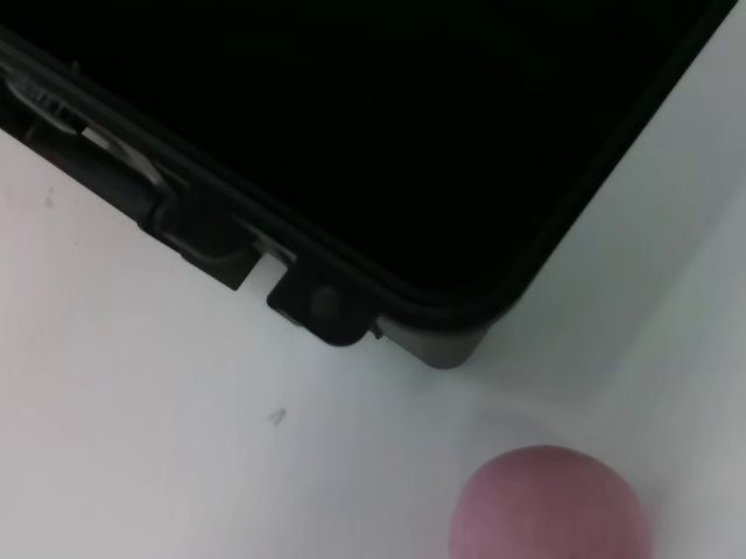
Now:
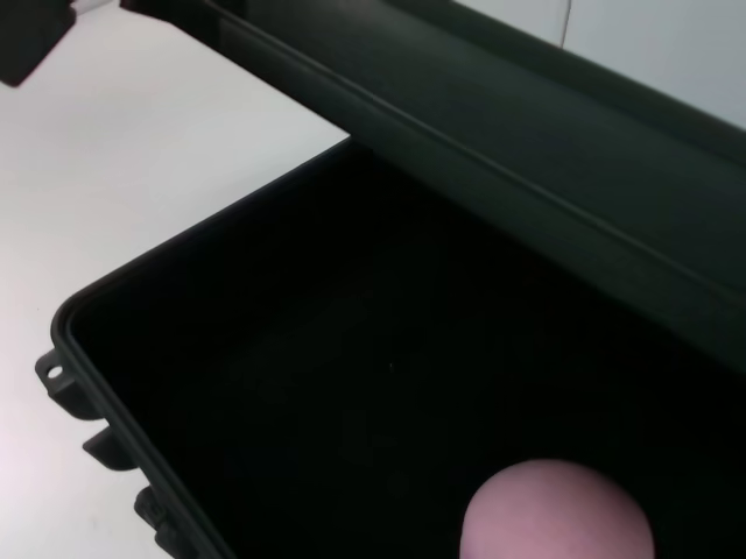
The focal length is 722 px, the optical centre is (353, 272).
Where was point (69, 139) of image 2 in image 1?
out of view
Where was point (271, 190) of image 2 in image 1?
out of view
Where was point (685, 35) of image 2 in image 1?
out of view
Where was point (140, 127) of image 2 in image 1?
out of view
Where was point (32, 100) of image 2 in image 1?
out of view
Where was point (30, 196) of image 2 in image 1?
out of view
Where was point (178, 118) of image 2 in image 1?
out of view
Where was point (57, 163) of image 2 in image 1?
out of view
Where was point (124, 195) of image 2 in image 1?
out of view
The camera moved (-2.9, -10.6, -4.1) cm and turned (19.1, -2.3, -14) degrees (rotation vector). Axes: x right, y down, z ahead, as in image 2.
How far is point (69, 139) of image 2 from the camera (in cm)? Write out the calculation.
In image 1: out of view, so can't triangulate
Estimated depth ~ 52.2 cm
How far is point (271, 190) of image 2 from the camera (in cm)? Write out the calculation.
In image 1: out of view, so can't triangulate
Estimated depth ~ 34.2 cm
